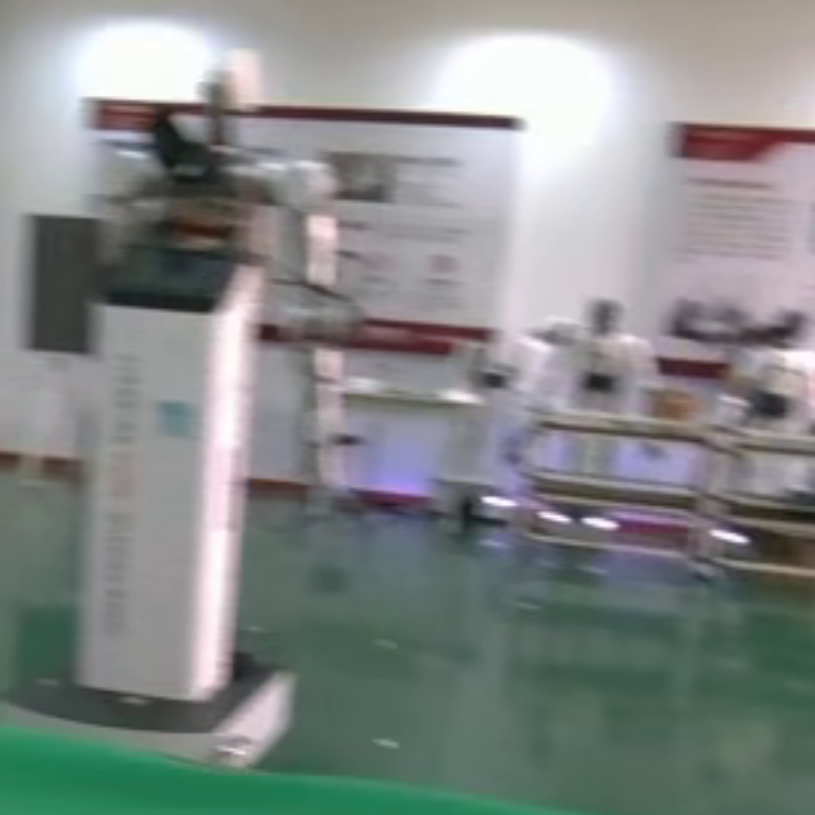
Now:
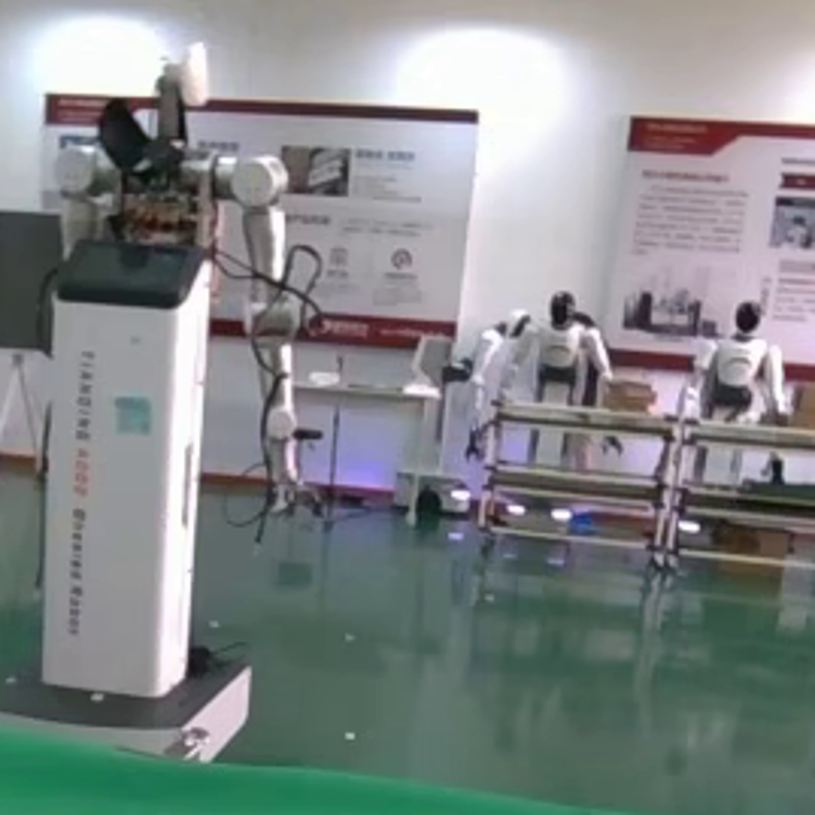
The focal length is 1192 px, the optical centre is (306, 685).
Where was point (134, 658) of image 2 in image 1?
[173, 662]
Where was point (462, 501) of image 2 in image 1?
[499, 508]
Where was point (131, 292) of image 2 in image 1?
[173, 296]
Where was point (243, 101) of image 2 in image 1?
[287, 107]
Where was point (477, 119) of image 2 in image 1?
[521, 126]
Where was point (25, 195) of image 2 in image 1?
[69, 199]
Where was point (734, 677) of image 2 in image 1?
[775, 689]
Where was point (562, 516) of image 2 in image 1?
[603, 525]
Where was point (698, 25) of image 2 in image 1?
[746, 31]
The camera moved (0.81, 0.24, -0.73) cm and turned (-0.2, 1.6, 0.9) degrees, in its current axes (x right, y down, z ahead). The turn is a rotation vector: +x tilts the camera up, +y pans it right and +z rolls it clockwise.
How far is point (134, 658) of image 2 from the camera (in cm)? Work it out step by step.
In image 1: (173, 662)
Lens distortion: small
Corrected for the turn = (173, 662) rotated by (0.2, -1.6, -0.9) degrees = (139, 660)
Parallax in x = 139 - 134 = 5 px, too small to triangulate
Estimated depth ≈ 262.0 cm
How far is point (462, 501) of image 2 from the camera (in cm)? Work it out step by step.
In image 1: (499, 508)
Lens distortion: small
Corrected for the turn = (499, 508) rotated by (0.2, -1.6, -0.9) degrees = (462, 502)
Parallax in y = 502 - 501 = 1 px, too small to triangulate
Estimated depth ≈ 636.0 cm
